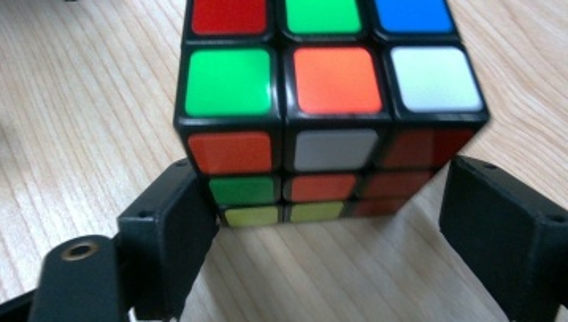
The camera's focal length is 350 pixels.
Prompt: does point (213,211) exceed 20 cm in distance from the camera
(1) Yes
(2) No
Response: (2) No

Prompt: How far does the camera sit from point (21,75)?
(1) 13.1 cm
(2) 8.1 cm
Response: (1) 13.1 cm

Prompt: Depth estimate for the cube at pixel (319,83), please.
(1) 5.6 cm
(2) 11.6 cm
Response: (1) 5.6 cm

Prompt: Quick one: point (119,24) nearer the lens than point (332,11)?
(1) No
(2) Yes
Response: (1) No

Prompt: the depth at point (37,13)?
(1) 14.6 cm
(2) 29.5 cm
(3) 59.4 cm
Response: (1) 14.6 cm

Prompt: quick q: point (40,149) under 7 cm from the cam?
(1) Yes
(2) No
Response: (2) No

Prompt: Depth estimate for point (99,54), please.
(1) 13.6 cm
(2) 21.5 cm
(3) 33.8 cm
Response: (1) 13.6 cm

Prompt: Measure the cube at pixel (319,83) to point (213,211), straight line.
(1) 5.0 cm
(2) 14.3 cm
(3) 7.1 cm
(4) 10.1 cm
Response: (1) 5.0 cm

